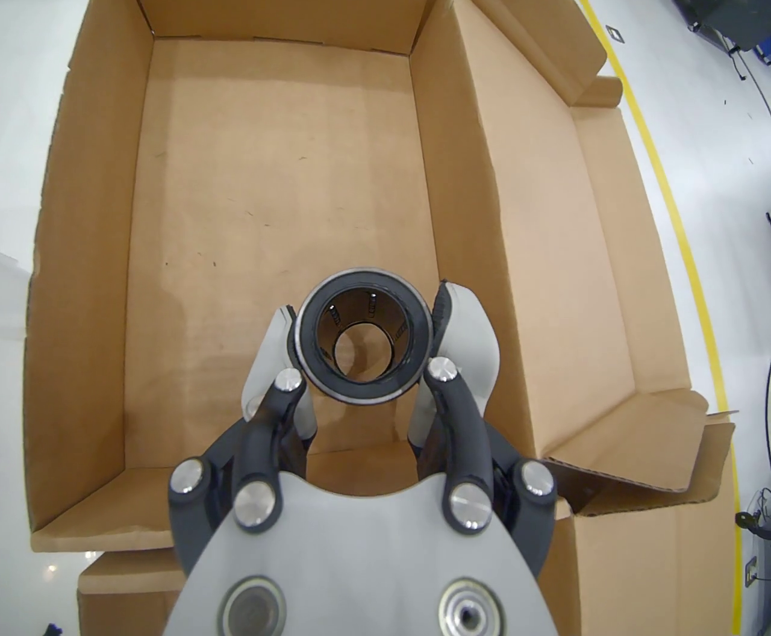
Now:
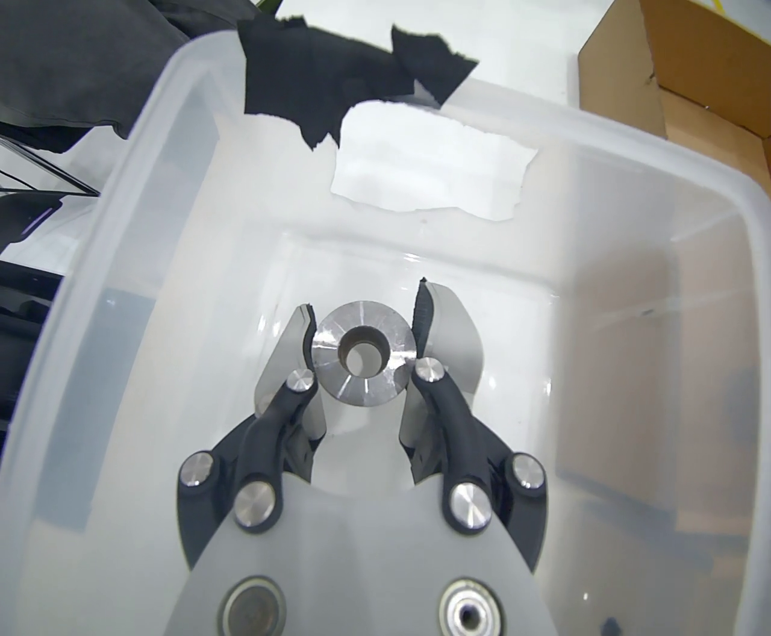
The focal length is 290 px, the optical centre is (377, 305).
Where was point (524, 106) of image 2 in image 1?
out of view
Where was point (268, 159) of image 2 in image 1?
out of view
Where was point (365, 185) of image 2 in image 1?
out of view
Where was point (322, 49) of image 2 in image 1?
out of view
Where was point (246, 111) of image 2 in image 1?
out of view
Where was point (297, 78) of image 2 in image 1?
out of view
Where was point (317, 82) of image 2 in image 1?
out of view
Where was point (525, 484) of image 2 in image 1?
on the gripper
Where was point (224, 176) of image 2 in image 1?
out of view
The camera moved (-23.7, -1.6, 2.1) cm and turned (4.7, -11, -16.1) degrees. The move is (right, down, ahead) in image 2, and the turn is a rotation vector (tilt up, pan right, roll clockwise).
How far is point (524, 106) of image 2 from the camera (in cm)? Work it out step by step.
Same point in image 1: out of view, so can't triangulate
Depth by eye ≈ 8.2 cm
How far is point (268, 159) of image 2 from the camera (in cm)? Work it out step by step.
Same point in image 1: out of view, so can't triangulate
Depth by eye ≈ 12.2 cm
